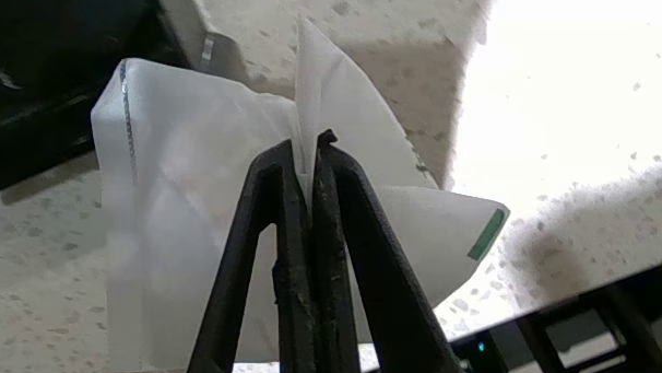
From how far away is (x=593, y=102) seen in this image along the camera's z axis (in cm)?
22.1

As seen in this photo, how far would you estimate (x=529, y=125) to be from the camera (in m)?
0.222

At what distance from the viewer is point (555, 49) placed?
214mm

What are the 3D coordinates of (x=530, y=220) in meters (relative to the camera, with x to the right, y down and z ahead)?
(0.062, 0.011, 0.235)

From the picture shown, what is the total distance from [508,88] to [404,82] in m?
0.031

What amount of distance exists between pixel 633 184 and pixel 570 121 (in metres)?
0.031

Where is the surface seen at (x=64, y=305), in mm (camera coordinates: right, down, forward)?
(-92, 41, 234)

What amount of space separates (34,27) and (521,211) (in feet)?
0.517

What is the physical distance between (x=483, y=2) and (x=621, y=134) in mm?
61

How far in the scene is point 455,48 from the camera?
0.691 feet

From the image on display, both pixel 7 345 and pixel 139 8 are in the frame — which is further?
pixel 7 345

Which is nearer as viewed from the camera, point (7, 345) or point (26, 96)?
point (26, 96)

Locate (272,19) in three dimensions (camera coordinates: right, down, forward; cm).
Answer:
(-1.7, -4.7, 20.2)

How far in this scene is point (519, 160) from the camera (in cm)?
22.6

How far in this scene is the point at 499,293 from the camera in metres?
0.245

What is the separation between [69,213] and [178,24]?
0.073 metres

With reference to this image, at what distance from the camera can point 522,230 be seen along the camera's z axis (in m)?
0.236

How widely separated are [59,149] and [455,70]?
11.7 cm

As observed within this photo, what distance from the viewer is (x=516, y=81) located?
0.710ft

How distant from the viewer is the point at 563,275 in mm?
245
